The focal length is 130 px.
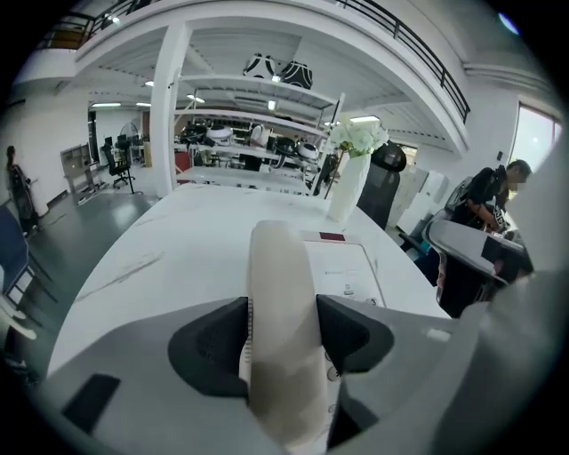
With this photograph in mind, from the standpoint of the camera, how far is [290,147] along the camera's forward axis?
148.8cm

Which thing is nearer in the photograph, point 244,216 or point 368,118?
point 244,216

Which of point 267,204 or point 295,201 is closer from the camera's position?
point 267,204

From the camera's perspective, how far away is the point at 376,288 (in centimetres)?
19.9

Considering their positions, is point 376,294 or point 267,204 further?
point 267,204

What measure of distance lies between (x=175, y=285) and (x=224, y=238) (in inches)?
4.59

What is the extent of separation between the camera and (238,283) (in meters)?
0.174

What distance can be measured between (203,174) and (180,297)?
199.6 cm

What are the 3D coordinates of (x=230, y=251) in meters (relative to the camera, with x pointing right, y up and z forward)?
(-0.087, -0.040, 0.216)

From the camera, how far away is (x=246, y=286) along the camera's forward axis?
0.172m

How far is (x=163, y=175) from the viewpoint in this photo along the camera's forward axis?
1.337m

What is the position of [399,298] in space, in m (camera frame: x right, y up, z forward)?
(0.220, -0.131, 0.187)

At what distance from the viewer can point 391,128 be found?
270.9 centimetres

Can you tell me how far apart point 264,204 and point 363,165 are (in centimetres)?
28.0

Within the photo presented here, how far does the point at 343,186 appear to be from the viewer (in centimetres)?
32.7

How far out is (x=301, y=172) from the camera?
227.5 cm

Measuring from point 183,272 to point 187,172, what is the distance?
6.964 feet
